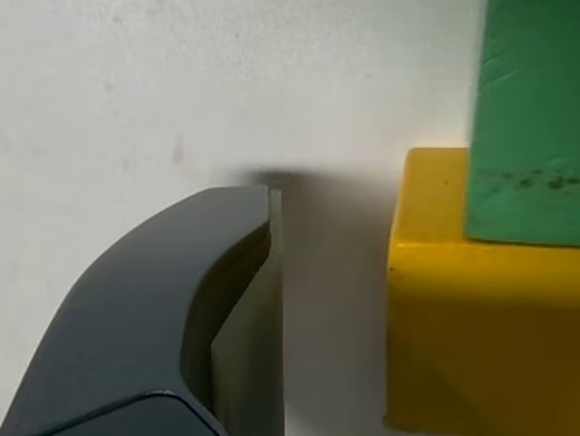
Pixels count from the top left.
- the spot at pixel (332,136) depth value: 14.3 cm
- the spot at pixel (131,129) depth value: 15.1 cm
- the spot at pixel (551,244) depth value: 9.9 cm
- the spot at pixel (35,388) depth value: 7.6 cm
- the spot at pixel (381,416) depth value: 17.1 cm
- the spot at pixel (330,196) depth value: 14.9 cm
